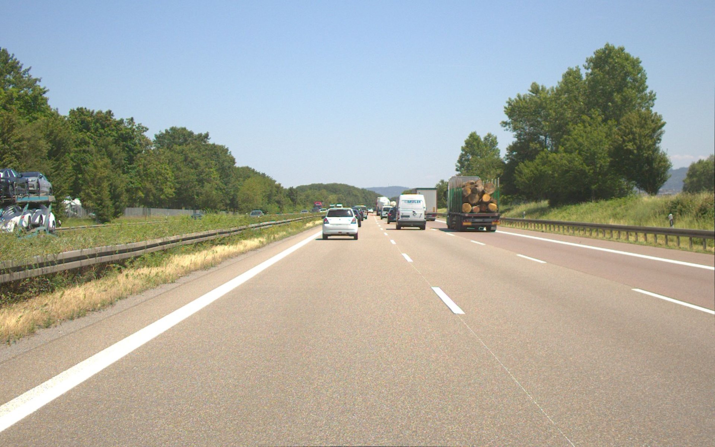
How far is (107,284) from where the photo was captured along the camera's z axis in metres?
23.3

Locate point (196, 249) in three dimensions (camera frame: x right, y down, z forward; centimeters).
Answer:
(-436, 83, 3512)

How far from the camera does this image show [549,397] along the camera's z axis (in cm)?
1026

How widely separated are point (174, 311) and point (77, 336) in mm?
3434

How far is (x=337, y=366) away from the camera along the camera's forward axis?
12059mm

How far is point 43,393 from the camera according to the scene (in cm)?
1032

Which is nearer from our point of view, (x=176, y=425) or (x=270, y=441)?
(x=270, y=441)

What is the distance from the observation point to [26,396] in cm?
1023

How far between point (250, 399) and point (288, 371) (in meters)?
1.84

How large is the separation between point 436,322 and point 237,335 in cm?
300

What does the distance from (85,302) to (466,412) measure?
408 inches

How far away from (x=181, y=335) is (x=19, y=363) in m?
2.91

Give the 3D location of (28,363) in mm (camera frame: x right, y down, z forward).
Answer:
(-3142, 1378, 12291)

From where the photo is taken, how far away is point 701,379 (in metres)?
11.3

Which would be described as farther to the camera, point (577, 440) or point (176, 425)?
point (176, 425)

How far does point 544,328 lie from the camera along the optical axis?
16.0 m

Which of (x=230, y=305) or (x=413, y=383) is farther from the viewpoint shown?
(x=230, y=305)

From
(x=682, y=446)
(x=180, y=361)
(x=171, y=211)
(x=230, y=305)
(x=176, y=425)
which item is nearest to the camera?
(x=682, y=446)

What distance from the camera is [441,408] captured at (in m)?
9.69

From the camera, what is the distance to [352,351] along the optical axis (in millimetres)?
13442

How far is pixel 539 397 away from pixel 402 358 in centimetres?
268

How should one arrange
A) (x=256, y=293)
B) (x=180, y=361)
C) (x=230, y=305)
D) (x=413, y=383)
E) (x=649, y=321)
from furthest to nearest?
(x=256, y=293), (x=230, y=305), (x=649, y=321), (x=180, y=361), (x=413, y=383)

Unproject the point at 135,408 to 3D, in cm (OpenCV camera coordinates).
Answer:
(-167, 142, 967)
